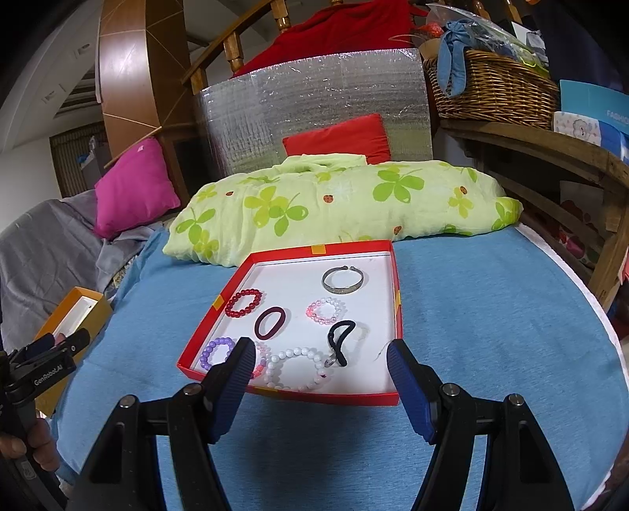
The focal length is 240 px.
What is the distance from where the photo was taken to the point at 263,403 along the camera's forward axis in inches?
9.03

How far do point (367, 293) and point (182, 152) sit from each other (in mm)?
1022

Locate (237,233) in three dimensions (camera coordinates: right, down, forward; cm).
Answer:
(-16.9, -9.0, 47.8)

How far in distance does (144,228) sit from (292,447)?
86.2cm

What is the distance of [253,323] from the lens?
0.332 m

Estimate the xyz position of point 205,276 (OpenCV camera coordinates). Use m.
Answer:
(-0.247, -0.001, 0.487)

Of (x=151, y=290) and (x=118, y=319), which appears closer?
(x=118, y=319)

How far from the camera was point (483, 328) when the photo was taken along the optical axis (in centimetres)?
24.7

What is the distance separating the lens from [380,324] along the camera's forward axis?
0.937 ft

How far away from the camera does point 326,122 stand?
2.783 feet

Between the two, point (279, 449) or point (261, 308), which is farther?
point (261, 308)

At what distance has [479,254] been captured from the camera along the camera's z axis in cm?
36.8

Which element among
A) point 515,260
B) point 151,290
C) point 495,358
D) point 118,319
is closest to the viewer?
point 495,358

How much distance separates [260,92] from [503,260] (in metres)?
1.039

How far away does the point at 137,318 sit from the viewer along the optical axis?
403 mm

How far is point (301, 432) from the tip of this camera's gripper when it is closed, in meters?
0.133

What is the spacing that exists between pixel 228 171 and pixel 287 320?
3.241 feet

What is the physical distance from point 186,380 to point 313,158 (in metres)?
0.759

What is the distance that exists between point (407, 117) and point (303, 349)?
0.957m

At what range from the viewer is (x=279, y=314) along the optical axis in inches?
13.24

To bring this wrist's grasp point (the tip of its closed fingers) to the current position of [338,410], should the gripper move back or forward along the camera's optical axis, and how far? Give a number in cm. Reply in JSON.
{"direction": "forward", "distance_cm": 8.1}

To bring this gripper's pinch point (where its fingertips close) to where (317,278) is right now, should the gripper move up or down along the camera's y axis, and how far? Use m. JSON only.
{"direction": "up", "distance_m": 0.034}

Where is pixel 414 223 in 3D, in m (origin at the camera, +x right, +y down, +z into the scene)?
(0.175, -0.098, 0.411)

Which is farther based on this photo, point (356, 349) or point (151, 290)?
point (151, 290)

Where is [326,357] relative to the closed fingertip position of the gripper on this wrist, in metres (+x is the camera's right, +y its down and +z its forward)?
(0.007, 0.055, 0.133)

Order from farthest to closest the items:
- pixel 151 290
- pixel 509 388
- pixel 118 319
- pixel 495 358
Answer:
1. pixel 151 290
2. pixel 118 319
3. pixel 495 358
4. pixel 509 388

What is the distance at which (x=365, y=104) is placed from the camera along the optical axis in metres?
0.777
